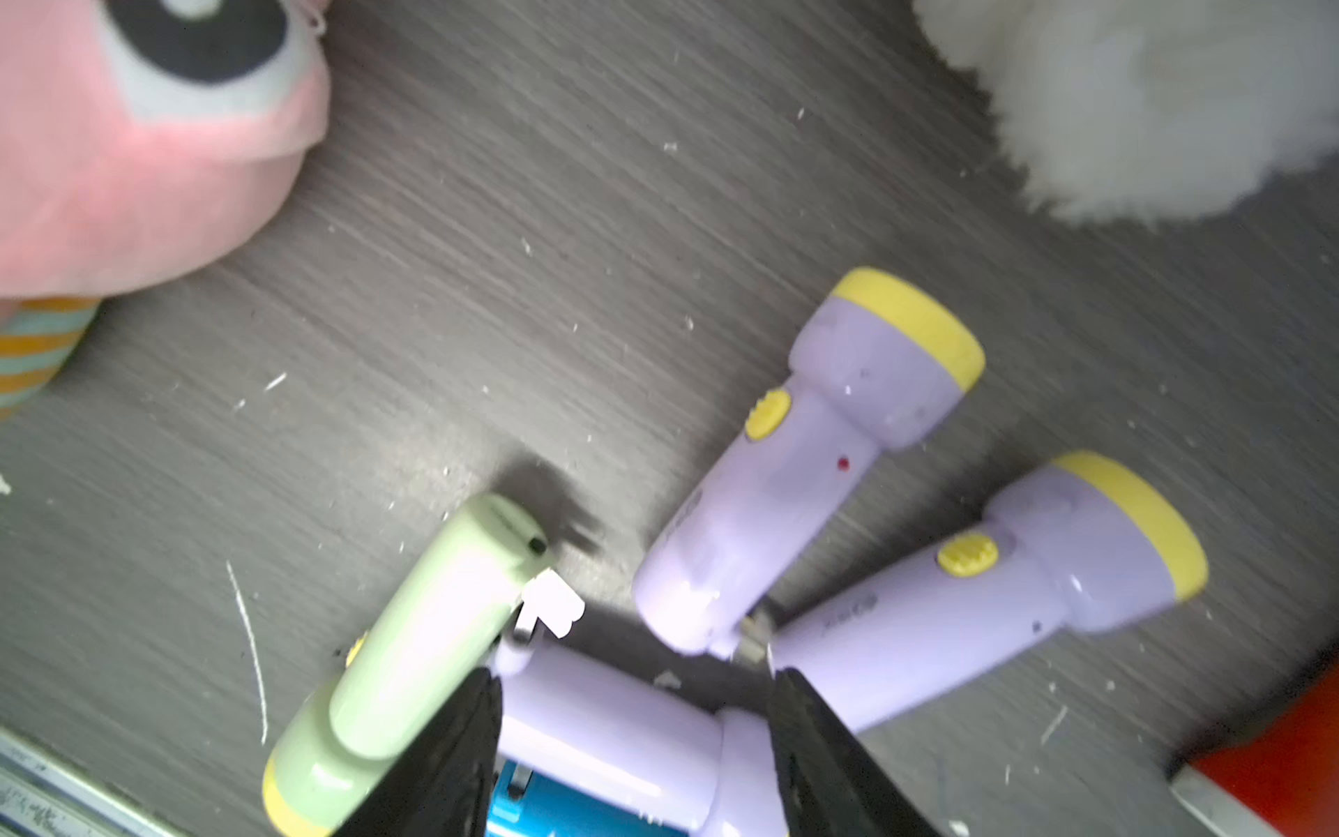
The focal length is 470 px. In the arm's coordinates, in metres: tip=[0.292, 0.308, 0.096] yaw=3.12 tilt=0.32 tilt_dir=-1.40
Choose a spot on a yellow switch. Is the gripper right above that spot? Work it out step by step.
Yellow switch: at (774, 405)
Where the gripper would land: (657, 572)
Offset right in the image ≈ 0.033 m
Offset up in the image ≈ 0.049 m
Image right, in the arm's axes = (cos(yaw), sin(yaw)) = (cos(3.12), sin(3.12)) = (-1.000, 0.022)
Image up, in the arm's axes = (-sin(yaw), cos(yaw)) = (-0.022, -1.000)
Move = offset right × image right + offset up × image up = 0.033 × (-1.000, 0.022) + 0.049 × (-0.022, -1.000) = (-0.034, -0.048) m
New position = tip + move = (0.292, 0.308) + (-0.034, -0.048) = (0.258, 0.260) m
Distance to move = √((-0.034)² + (-0.048)²) = 0.059 m
Lined up (within 0.02 m)? 0.059 ≥ 0.02, so no
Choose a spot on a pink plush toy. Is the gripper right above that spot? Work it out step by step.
Pink plush toy: at (164, 102)
Where the gripper would land: (657, 572)
Offset right in the image ≈ -0.098 m
Offset up in the image ≈ 0.108 m
Image right, in the arm's axes = (cos(yaw), sin(yaw)) = (cos(3.12), sin(3.12)) = (-1.000, 0.022)
Image up, in the arm's axes = (-sin(yaw), cos(yaw)) = (-0.022, -1.000)
Move = offset right × image right + offset up × image up = -0.098 × (-1.000, 0.022) + 0.108 × (-0.022, -1.000) = (0.096, -0.110) m
New position = tip + move = (0.292, 0.308) + (0.096, -0.110) = (0.388, 0.198) m
Distance to move = √(0.096² + (-0.110)²) = 0.146 m
Lined up (within 0.02 m)? 0.146 ≥ 0.02, so no
